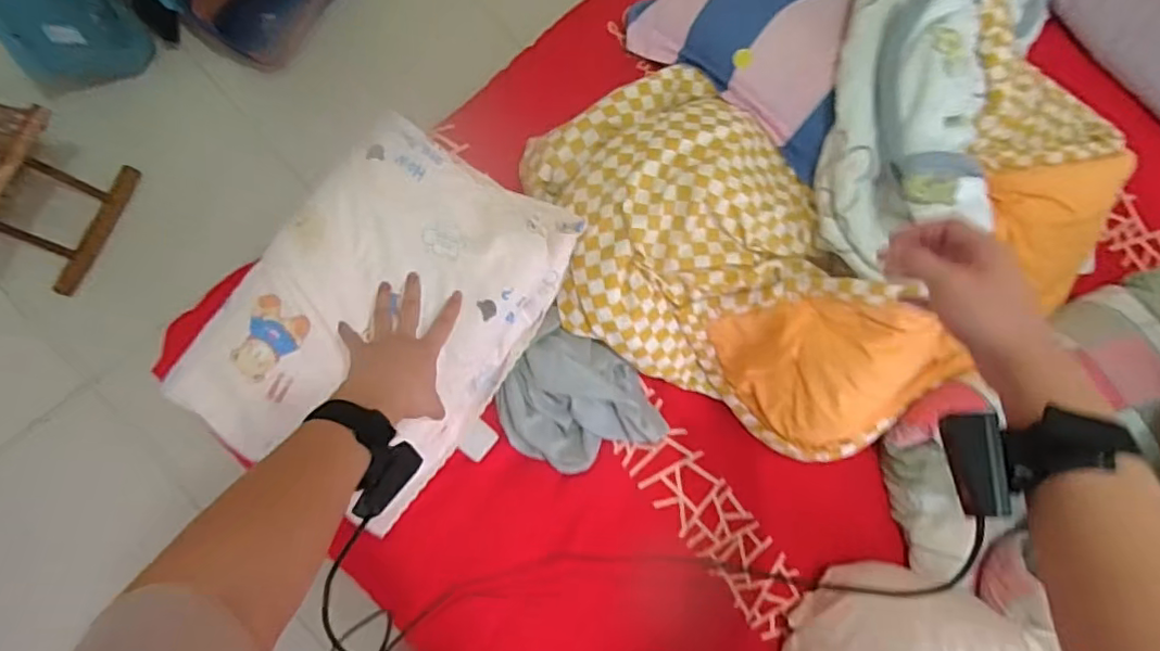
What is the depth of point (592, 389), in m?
0.878
